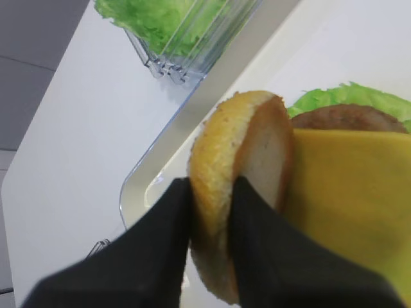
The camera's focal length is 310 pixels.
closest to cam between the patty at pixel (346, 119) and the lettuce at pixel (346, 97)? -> For the patty at pixel (346, 119) versus the lettuce at pixel (346, 97), closer to the camera is the patty.
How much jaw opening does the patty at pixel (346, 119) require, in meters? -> To grasp the patty at pixel (346, 119), the gripper must open about 0.014 meters.
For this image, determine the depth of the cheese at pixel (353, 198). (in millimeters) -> The cheese at pixel (353, 198) sits 154 millimeters from the camera.
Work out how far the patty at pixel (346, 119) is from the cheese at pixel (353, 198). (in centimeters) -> The patty at pixel (346, 119) and the cheese at pixel (353, 198) sit about 3.9 centimeters from each other.
